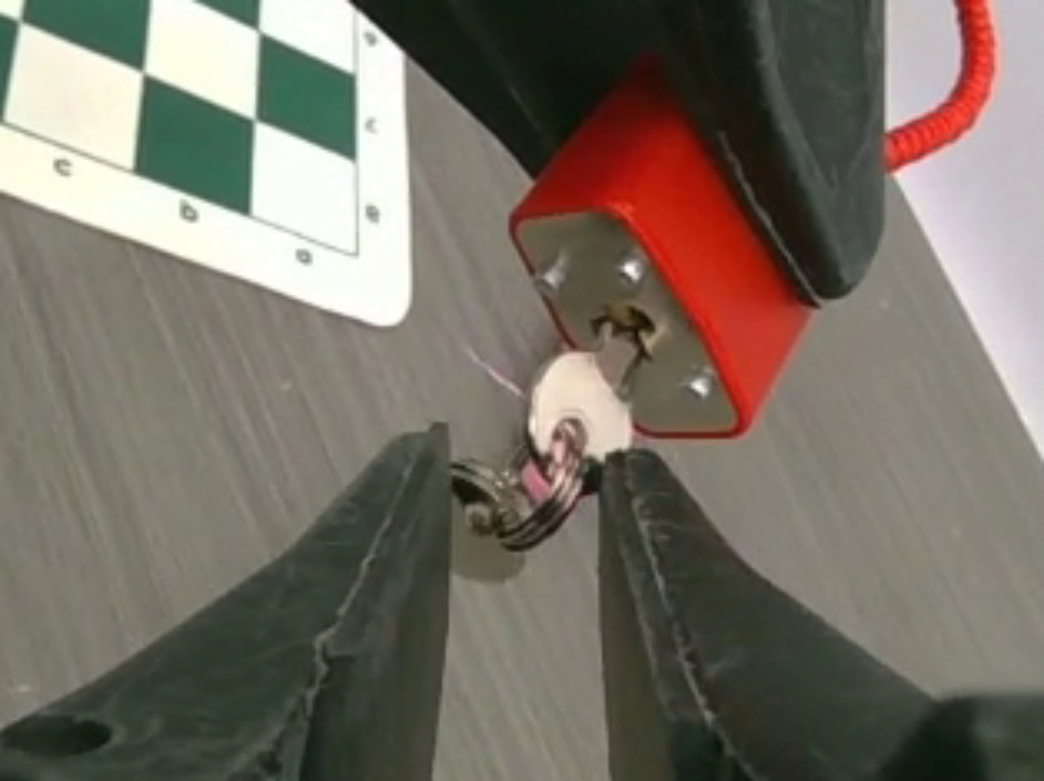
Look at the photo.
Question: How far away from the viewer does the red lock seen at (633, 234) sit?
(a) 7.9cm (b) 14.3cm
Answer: (b)

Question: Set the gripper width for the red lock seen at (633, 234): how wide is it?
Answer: 2.3cm

